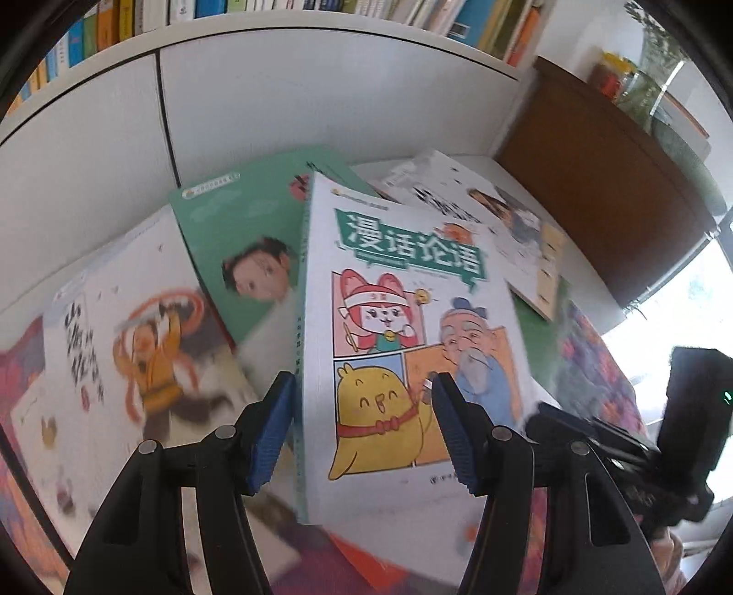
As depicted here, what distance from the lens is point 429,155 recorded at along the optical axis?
0.334 meters

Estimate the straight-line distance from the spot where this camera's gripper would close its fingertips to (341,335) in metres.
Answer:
0.025

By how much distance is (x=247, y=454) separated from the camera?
67mm

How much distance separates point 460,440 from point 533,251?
0.281 meters

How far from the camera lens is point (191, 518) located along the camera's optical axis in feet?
0.331

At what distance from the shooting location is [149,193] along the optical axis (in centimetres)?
20.1

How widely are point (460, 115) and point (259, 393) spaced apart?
427 millimetres

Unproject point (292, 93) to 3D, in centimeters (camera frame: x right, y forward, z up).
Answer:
(-6.7, 20.6, 20.3)

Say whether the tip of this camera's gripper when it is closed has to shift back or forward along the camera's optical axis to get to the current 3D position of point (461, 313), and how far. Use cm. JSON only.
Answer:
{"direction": "forward", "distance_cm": 5.7}

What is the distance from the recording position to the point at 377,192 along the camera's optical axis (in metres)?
0.254

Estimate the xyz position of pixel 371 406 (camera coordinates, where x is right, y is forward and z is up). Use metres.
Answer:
(0.004, 0.134, -0.050)

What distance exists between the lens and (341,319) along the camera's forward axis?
145 mm

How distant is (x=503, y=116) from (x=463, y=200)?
0.253 metres

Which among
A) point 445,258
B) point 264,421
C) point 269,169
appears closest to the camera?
point 264,421

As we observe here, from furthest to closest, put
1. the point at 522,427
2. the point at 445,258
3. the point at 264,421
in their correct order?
the point at 445,258, the point at 522,427, the point at 264,421

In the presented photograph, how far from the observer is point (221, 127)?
0.198 meters

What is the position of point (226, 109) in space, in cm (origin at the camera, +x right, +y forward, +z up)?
(-12.3, 18.4, 17.7)

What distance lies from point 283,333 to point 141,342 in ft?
0.322

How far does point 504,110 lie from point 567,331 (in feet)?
1.234

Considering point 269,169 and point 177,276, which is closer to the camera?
point 177,276

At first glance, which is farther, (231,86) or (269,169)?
(269,169)

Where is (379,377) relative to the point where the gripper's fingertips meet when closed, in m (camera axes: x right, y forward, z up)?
(0.008, 0.010, -0.002)

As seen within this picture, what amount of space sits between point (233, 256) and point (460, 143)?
397mm

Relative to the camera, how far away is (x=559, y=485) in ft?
0.166

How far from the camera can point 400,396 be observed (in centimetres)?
14.2

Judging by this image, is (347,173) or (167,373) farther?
(347,173)

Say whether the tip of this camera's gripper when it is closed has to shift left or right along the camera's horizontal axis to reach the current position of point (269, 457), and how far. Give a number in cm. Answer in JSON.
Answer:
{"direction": "left", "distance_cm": 2.9}
